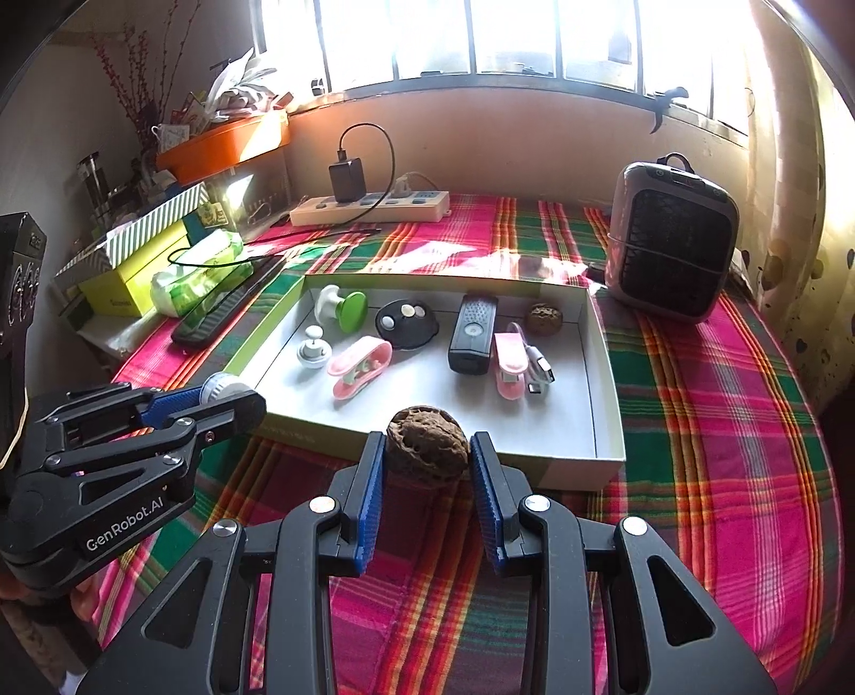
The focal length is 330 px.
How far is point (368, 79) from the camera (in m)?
0.436
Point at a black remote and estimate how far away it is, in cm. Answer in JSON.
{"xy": [473, 331], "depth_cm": 21.8}
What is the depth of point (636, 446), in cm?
16.8
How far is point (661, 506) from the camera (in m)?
0.138
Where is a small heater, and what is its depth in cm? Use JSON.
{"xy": [675, 223], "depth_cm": 18.7}
